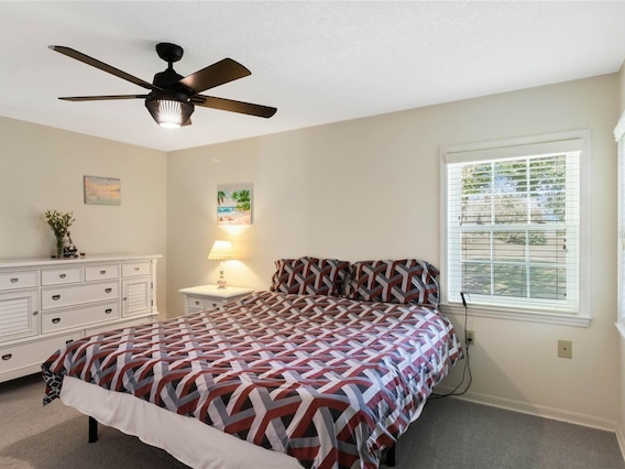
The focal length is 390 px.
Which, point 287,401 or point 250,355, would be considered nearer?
point 287,401

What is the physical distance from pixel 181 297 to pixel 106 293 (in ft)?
3.80

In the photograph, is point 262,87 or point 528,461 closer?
point 528,461

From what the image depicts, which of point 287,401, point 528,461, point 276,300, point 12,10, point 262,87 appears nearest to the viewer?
point 287,401

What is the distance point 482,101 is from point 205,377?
2791mm

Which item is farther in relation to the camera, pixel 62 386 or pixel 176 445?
pixel 62 386

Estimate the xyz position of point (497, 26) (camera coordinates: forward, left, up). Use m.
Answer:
(2.02, -0.96, 1.08)

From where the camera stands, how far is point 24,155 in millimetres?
3544

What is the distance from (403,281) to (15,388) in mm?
3341

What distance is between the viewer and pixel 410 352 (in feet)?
6.89

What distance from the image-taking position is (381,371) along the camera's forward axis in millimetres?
1763

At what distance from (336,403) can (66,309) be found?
9.96ft

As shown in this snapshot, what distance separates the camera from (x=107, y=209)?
4.25m

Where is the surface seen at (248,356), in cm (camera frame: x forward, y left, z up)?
(194, 33, -62)

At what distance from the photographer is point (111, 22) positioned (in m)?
1.93

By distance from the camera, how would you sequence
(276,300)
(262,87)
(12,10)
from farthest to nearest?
1. (276,300)
2. (262,87)
3. (12,10)

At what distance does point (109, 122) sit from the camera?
3.63m

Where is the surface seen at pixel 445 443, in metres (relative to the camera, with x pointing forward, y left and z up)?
(2.36, -0.81, -1.27)

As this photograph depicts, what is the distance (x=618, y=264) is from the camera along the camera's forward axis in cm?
248

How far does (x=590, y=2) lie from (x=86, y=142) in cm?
431

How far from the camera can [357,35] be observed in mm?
2087

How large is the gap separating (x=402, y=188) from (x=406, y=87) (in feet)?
2.84

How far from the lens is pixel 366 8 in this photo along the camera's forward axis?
6.03 ft
